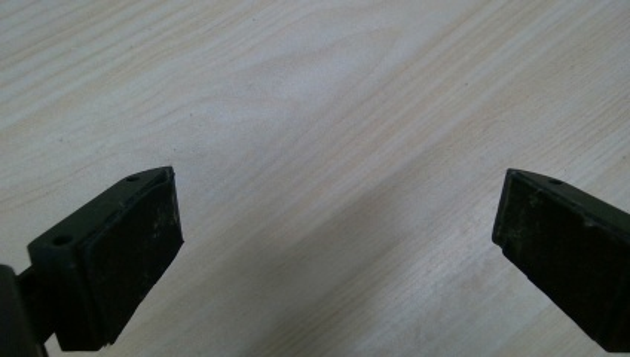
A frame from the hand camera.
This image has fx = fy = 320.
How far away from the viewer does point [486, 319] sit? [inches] It's roughly 5.0 in from the lens.
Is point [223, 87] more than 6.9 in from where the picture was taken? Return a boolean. false
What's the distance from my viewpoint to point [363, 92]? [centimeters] Estimated at 14.0 cm.
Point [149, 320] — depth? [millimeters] The camera is 118 mm from point [149, 320].
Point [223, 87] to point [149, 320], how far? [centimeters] Somewhere around 9.5 cm.
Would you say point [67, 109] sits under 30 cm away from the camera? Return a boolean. true
